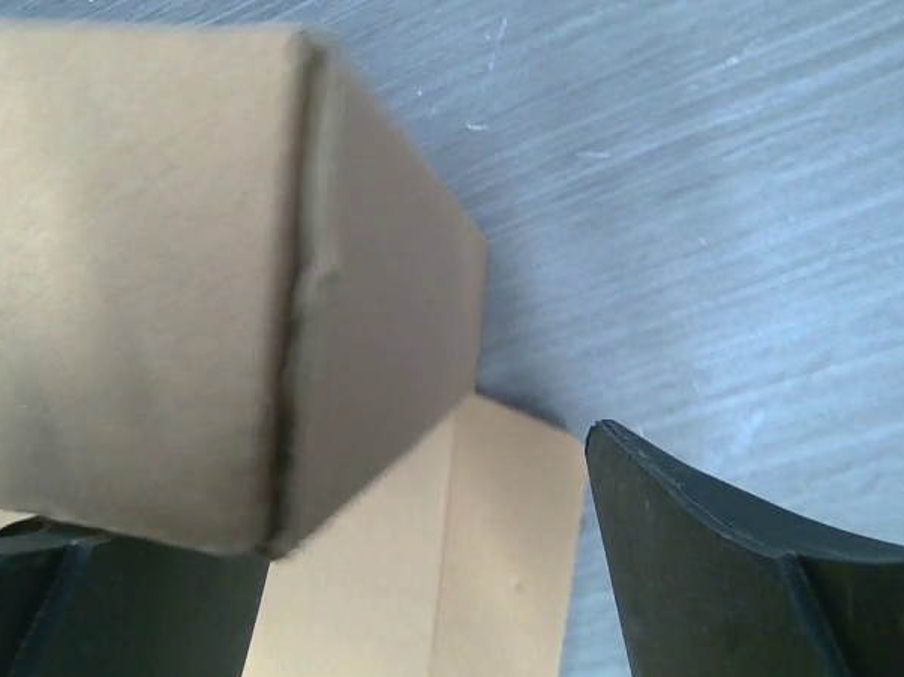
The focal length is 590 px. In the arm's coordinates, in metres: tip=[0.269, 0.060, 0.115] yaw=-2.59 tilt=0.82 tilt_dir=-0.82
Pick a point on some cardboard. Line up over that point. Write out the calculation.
Cardboard: pixel (419, 610)
Where the gripper would land: (489, 384)
Error right in the image ≈ -0.031 m
Error up in the image ≈ -0.102 m
Image right, in the arm's axes = (cos(yaw), sin(yaw)) = (cos(-2.59), sin(-2.59)) = (-0.852, -0.524)
Image up, in the arm's axes = (-sin(yaw), cos(yaw)) = (0.524, -0.852)
Move = error right × image right + error up × image up = -0.031 × (-0.852, -0.524) + (-0.102) × (0.524, -0.852) = (-0.027, 0.103) m
Target = tip + move = (0.269, 0.060) + (-0.027, 0.103) = (0.242, 0.163) m
Distance to move = √((-0.027)² + 0.103²) = 0.106 m
Lined up already (within 0.02 m)? 0.106 ≥ 0.02, so no
